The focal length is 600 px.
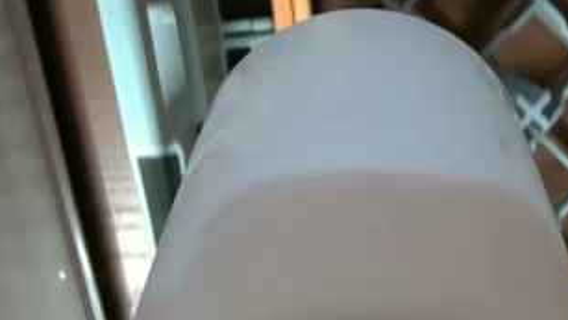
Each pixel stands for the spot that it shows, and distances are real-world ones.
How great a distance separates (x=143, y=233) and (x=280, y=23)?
0.387 feet

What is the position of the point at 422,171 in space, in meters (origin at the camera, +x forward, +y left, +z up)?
(0.072, -0.017, -0.001)

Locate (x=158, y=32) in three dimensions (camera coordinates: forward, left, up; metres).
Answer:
(0.167, 0.033, 0.034)

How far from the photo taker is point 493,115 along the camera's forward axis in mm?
92

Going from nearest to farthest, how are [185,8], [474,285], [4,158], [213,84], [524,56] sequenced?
[474,285], [185,8], [213,84], [524,56], [4,158]

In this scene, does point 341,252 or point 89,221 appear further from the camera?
point 89,221

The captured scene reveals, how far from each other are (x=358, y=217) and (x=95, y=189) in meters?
0.228

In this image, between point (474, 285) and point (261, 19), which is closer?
point (474, 285)

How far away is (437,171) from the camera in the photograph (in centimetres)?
7.2

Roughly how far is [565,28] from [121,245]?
0.699 feet

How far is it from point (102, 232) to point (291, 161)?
223mm

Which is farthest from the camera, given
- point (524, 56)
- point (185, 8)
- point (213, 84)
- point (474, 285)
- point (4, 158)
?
point (4, 158)

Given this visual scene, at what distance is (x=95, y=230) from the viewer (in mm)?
280

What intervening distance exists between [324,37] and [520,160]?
4.0 centimetres

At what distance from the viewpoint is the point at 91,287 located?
0.923 ft

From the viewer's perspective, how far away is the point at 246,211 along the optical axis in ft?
0.237

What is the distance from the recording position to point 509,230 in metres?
0.069

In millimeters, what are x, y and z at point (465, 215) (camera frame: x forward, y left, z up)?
(68, -21, -6)

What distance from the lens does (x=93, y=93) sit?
263mm

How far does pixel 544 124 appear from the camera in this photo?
0.229 metres

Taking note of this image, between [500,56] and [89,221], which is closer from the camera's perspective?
[500,56]

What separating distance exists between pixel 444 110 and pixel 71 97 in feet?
0.694

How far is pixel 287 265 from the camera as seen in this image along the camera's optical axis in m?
0.064
